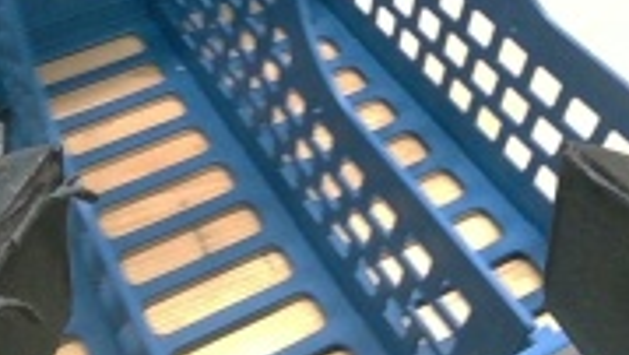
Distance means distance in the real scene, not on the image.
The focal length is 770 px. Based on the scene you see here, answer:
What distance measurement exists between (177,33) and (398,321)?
0.168m

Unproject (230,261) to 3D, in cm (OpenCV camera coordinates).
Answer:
(-3.3, 3.2, 29.4)

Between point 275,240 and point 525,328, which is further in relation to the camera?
point 275,240

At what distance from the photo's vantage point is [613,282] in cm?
9.2

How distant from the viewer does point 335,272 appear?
0.287 m

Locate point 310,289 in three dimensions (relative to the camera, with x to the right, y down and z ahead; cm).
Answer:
(-0.2, 4.2, 28.9)

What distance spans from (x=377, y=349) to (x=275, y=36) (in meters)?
0.115

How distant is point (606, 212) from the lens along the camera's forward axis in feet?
0.303

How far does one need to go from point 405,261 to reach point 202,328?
0.267ft

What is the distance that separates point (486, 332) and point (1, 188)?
162mm

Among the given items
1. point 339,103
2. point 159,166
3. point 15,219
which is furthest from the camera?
point 159,166

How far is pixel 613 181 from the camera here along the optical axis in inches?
3.65

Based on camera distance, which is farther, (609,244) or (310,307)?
(310,307)

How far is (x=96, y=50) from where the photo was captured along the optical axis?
360 mm

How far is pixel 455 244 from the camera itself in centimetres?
21.1

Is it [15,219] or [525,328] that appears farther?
[525,328]

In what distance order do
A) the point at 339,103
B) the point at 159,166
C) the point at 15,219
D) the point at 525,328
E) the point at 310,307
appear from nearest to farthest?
the point at 15,219
the point at 525,328
the point at 339,103
the point at 310,307
the point at 159,166

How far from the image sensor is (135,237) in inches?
11.65

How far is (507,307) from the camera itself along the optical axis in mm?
204

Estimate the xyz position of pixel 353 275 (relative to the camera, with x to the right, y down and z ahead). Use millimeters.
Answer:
(13, 35, 276)

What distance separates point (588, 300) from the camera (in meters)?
0.096

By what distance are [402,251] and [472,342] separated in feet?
0.111

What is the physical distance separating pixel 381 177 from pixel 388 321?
0.197ft
